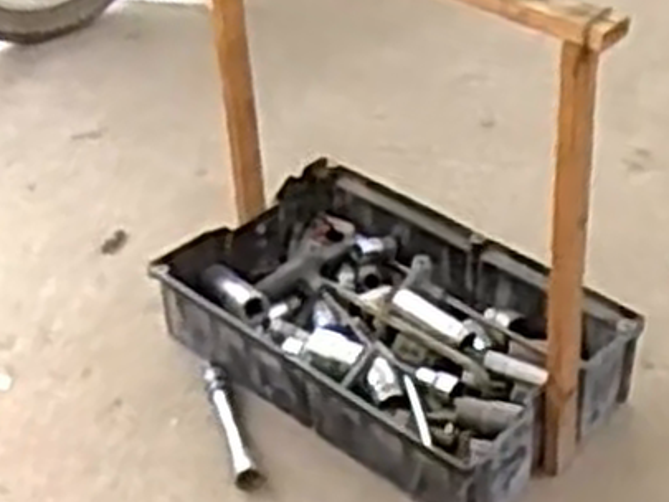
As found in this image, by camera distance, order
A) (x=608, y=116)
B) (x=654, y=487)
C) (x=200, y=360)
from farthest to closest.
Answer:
1. (x=608, y=116)
2. (x=200, y=360)
3. (x=654, y=487)

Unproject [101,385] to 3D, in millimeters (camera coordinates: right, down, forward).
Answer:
(-184, 107, 1028)

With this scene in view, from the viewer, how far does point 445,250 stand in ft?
3.496

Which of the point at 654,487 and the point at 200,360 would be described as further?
the point at 200,360

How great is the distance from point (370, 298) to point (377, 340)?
0.048m

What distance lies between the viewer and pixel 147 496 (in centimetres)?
94.1

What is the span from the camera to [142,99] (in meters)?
1.352

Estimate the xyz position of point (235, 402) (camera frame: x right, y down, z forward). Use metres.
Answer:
(-0.076, 0.117, 1.000)

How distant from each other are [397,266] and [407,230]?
1.54 inches

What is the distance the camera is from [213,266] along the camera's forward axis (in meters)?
1.059

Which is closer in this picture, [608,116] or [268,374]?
[268,374]

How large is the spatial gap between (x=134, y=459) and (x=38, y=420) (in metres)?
0.089

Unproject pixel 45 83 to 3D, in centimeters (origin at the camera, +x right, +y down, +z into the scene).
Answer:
(-30.3, -17.6, 138.4)

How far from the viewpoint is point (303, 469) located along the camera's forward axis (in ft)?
3.119

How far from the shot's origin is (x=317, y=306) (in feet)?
3.474

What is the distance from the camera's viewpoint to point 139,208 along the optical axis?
1205mm

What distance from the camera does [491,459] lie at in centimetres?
87.0

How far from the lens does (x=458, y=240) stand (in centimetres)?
106.1

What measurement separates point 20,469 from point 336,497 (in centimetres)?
23.6

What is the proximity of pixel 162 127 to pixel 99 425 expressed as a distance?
0.401 meters

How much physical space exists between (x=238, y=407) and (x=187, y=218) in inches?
9.88

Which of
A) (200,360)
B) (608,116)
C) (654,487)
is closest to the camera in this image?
(654,487)

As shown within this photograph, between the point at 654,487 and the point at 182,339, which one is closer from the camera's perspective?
the point at 654,487
